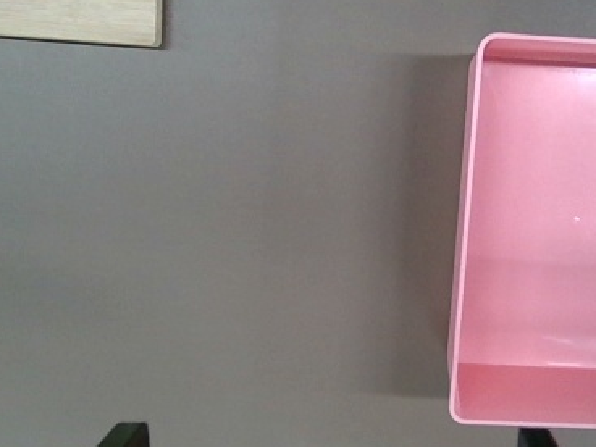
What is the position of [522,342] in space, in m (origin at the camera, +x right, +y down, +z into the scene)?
(0.223, 0.119, 0.600)

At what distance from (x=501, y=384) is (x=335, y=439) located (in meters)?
0.18

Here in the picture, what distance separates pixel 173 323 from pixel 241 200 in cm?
14.2

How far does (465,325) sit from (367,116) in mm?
225

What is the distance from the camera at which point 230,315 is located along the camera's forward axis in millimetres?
630

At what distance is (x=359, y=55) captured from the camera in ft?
1.85

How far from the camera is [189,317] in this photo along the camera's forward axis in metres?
0.64

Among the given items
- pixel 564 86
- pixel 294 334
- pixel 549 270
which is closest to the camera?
pixel 564 86

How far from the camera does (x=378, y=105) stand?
0.57 metres

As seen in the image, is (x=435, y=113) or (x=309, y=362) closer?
(x=435, y=113)

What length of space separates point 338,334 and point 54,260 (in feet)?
0.93

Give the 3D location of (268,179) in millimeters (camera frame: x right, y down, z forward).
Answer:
(-26, -41, 598)

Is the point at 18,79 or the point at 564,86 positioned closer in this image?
the point at 564,86

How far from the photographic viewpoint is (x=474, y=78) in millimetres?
502

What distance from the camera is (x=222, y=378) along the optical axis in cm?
64.4

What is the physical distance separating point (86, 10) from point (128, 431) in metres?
0.51

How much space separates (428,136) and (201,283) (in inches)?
10.28

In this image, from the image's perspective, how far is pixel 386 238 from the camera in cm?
59.5

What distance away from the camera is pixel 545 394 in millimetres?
548

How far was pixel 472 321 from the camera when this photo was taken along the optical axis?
1.972 feet

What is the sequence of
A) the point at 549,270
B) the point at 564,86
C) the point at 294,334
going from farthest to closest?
the point at 294,334 → the point at 549,270 → the point at 564,86

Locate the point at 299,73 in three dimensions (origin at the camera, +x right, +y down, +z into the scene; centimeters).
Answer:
(0.2, -13.7, 57.4)

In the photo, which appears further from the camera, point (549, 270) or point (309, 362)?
point (309, 362)
